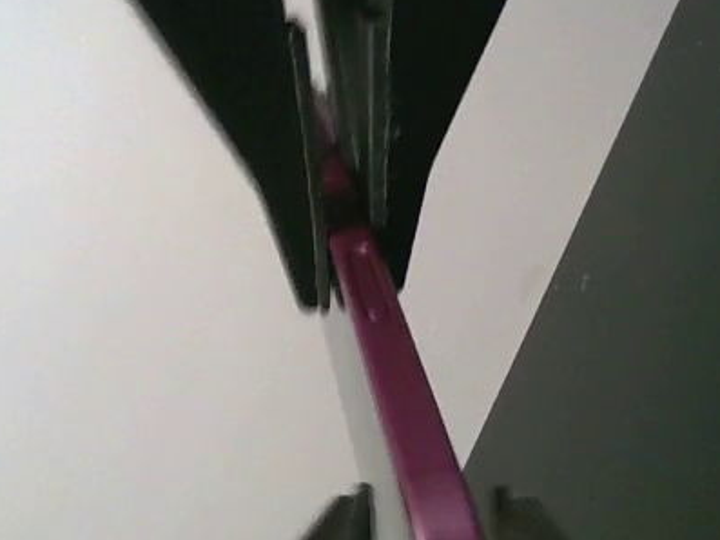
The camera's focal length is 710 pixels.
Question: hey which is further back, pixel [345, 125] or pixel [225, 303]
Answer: pixel [225, 303]

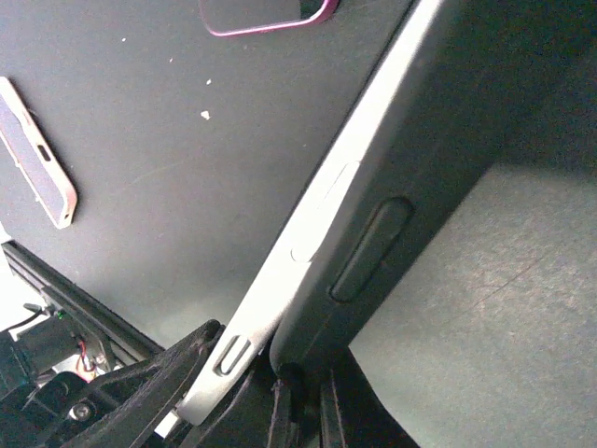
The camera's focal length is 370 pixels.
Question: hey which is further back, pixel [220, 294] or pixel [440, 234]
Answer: pixel [220, 294]

